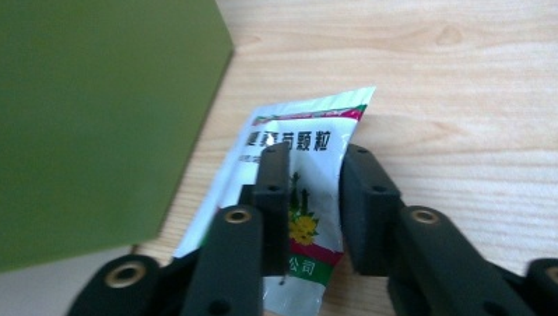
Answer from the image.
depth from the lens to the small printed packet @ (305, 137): 0.104 m
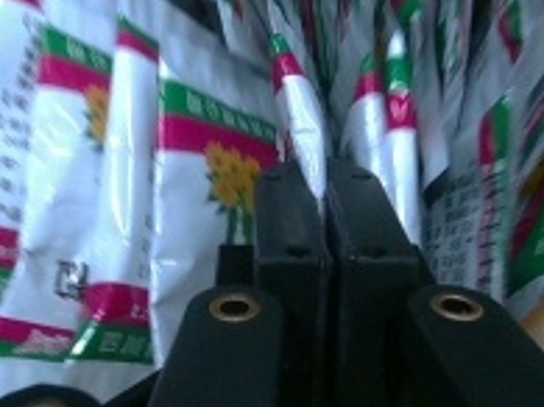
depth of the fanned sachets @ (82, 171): 0.111 m
